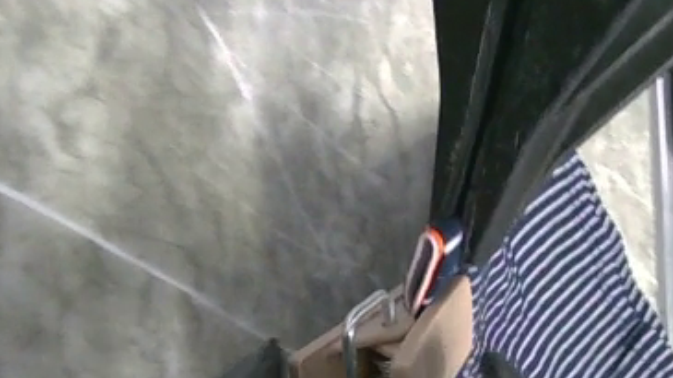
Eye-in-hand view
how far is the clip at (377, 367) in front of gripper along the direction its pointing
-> 0.7 centimetres
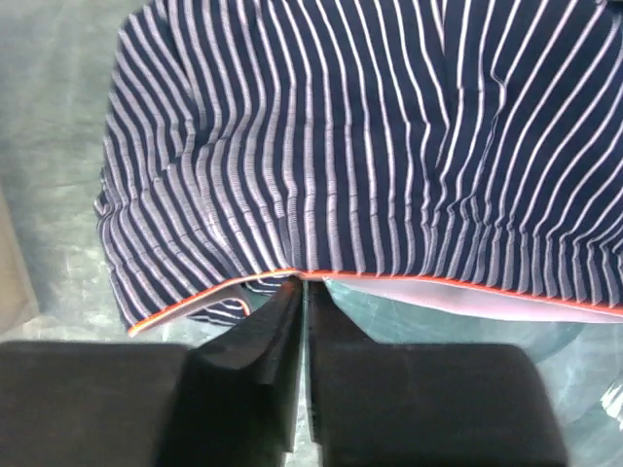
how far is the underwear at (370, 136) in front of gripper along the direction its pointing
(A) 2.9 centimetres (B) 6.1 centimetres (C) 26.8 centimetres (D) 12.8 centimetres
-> (A) 2.9 centimetres
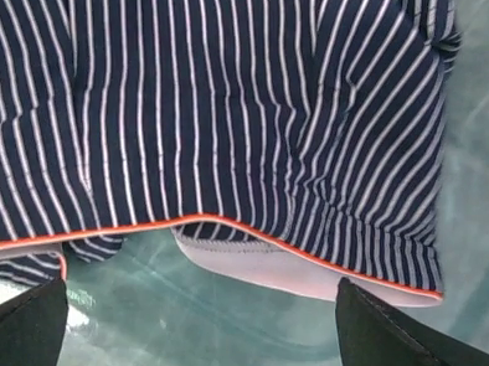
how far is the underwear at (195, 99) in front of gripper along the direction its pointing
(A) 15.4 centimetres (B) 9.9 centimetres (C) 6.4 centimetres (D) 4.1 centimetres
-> (C) 6.4 centimetres
